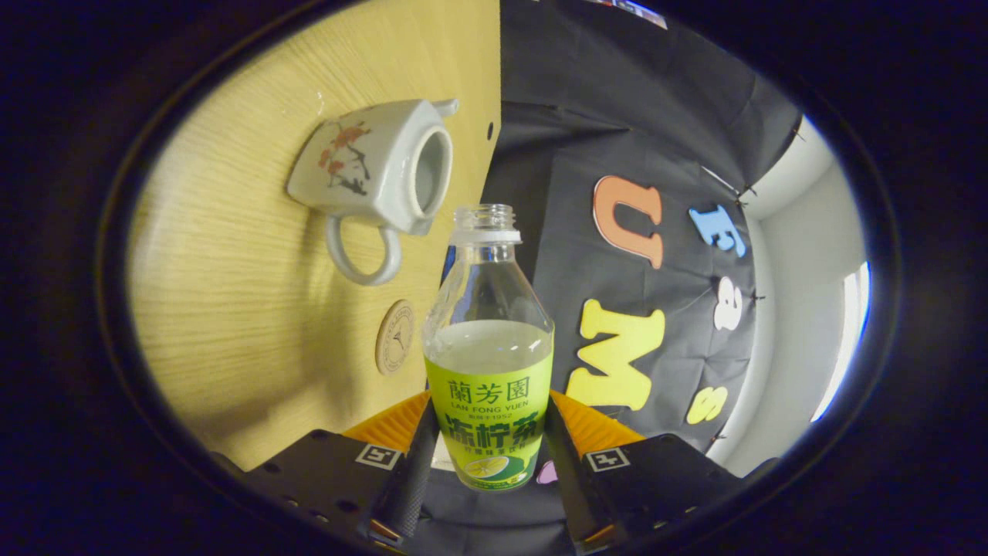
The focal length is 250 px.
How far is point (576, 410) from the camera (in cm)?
10.5
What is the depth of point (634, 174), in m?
0.763
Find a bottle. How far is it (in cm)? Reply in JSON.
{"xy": [488, 330], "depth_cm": 9.6}
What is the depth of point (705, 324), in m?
0.686
